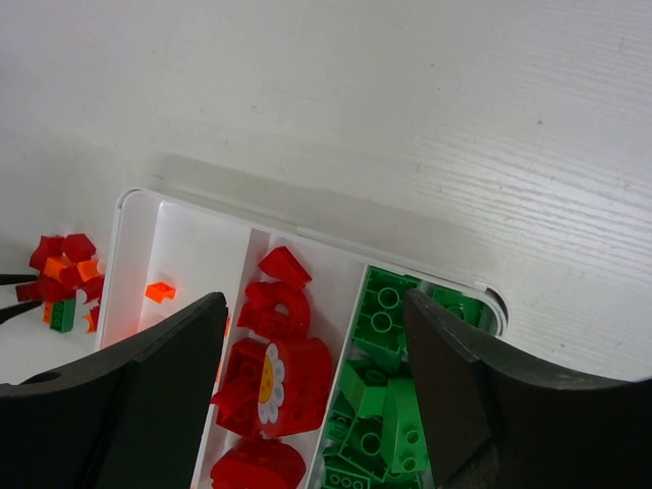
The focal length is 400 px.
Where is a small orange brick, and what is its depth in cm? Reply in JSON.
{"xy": [55, 264], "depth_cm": 34.6}
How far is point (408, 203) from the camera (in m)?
0.269
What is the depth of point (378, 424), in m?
0.252
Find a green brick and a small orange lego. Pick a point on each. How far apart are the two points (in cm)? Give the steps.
Green brick: at (62, 320), depth ≈ 35.5 cm
Small orange lego: at (159, 290), depth ≈ 31.2 cm
Offset in the image plane ≈ 11.0 cm
Depth offset = 35.5 - 31.2 = 4.3 cm
Total distance = √(offset in the image plane² + depth offset²) = √(11.0² + 4.3²) = 11.8 cm
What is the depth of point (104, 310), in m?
0.299
